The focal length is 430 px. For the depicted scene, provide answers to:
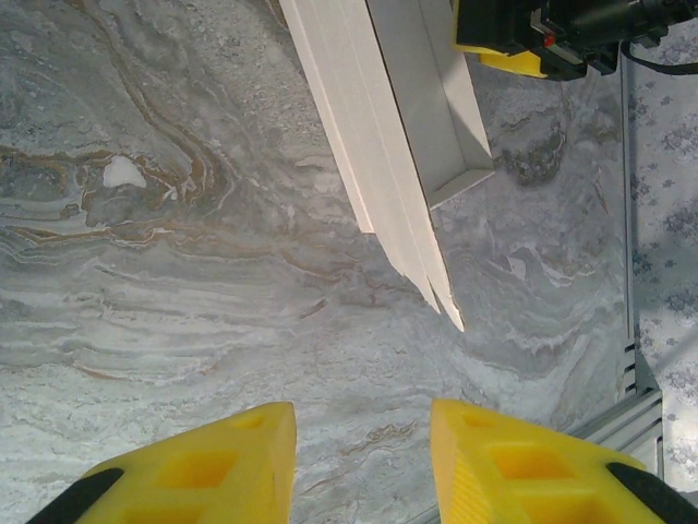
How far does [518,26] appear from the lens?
0.896 ft

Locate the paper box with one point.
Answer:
(376, 131)

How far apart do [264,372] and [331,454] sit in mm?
87

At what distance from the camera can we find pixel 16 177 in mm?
214

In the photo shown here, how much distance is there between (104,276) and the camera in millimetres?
236

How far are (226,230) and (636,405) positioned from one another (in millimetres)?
625

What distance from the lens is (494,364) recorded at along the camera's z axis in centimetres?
42.3

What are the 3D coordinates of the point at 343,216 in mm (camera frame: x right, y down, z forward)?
(-9, -34, 322)

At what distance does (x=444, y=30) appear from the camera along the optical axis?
355mm

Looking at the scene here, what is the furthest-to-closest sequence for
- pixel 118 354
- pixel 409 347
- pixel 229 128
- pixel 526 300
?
pixel 526 300, pixel 409 347, pixel 229 128, pixel 118 354

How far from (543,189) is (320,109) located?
0.283 m

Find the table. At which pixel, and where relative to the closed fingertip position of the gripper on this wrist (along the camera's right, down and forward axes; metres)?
[165, 274], offset (-0.114, -0.028, 0.161)

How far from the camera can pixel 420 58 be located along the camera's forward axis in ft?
1.170

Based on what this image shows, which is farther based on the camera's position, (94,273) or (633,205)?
(633,205)

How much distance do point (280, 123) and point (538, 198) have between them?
0.978 feet

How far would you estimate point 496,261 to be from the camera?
42.1 centimetres

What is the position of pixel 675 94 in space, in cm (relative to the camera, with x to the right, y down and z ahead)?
(44.7, -23.4, 58.9)

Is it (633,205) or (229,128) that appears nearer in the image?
(229,128)

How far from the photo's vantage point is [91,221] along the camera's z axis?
0.232 m
